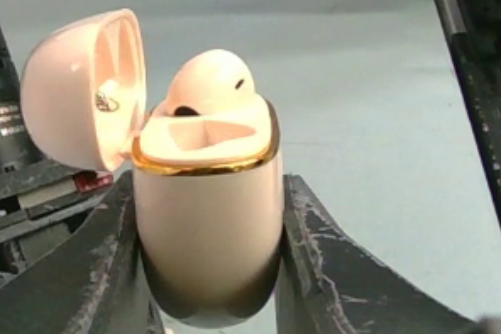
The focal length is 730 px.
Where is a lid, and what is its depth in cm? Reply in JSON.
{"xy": [85, 72], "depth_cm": 10.6}
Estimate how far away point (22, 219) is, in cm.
30.8
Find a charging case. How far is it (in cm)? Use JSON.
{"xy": [203, 160], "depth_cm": 10.1}
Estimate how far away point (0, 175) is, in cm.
30.9
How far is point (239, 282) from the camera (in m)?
0.106
